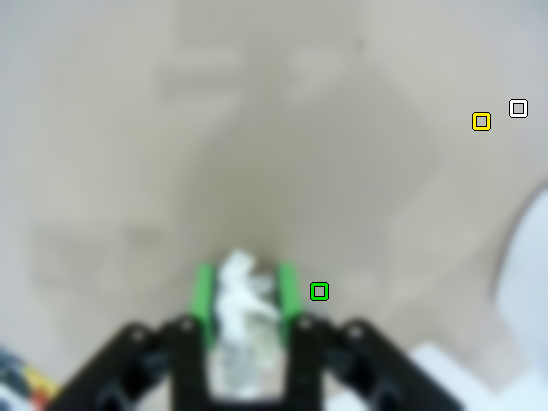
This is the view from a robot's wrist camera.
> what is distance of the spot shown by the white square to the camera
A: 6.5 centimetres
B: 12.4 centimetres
B
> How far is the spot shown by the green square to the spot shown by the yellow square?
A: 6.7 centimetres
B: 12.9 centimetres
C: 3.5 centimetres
B
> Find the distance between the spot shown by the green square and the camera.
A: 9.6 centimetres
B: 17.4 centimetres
B
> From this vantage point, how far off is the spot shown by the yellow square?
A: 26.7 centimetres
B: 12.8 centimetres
B
